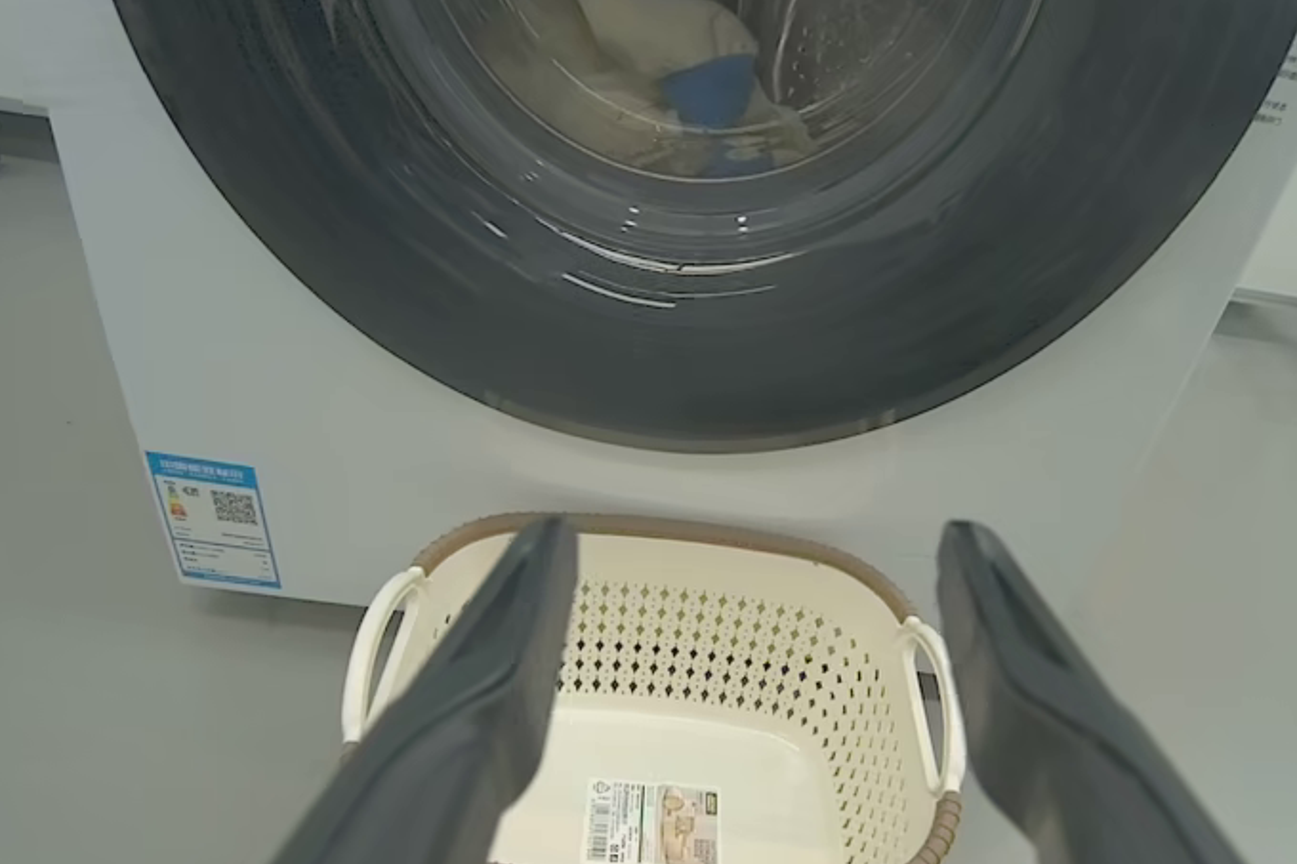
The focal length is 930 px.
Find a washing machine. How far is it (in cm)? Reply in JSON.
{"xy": [683, 103], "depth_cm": 55.5}
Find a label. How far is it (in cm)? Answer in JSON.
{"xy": [649, 819], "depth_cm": 54.8}
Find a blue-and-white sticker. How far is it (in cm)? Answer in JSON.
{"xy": [208, 489], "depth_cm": 56.0}
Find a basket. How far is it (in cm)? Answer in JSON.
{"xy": [742, 699], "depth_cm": 61.2}
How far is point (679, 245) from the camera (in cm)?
47.5
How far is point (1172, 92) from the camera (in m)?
0.376
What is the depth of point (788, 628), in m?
0.587
